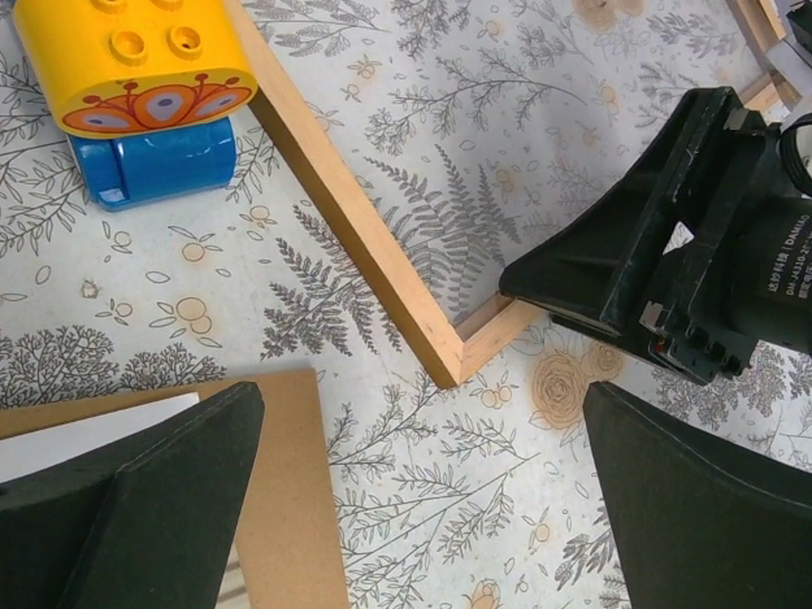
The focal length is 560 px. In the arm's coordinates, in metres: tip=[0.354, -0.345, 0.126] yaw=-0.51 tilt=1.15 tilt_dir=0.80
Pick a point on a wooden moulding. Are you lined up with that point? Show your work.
Wooden moulding: pixel (456, 349)
Where the gripper would land if lowered vertically: (306, 405)
Error right in the image: about 0.068 m
Error up in the image: about 0.028 m
Image right, in the arm's axes = (cos(yaw), sin(yaw)) = (cos(-0.51), sin(-0.51)) = (0.873, -0.488)
Image up, in the arm's axes = (-sin(yaw), cos(yaw)) = (0.488, 0.873)
Move = error right * image right + error up * image up = 0.068 * (0.873, -0.488) + 0.028 * (0.488, 0.873) = (0.073, -0.009) m
Target = tip + move = (0.354, -0.345) + (0.073, -0.009) = (0.427, -0.354) m
Distance to move = sqrt(0.073^2 + (-0.009)^2) = 0.074 m
Lined up (within 0.02 m)? 0.074 >= 0.02, so no
